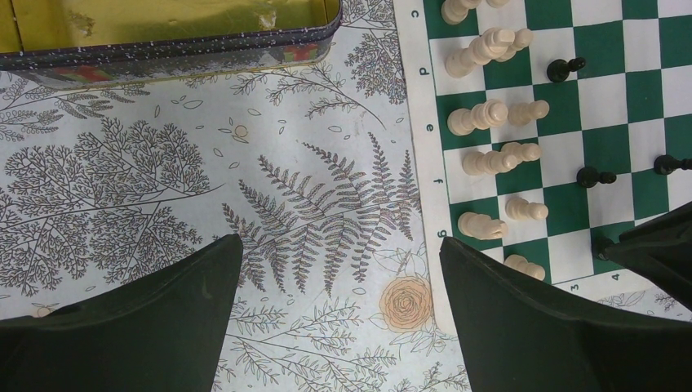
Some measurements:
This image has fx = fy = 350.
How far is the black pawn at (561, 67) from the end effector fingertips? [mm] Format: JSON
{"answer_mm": 208}
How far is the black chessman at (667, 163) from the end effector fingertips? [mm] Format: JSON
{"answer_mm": 273}
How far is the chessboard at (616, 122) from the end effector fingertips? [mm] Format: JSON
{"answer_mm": 244}
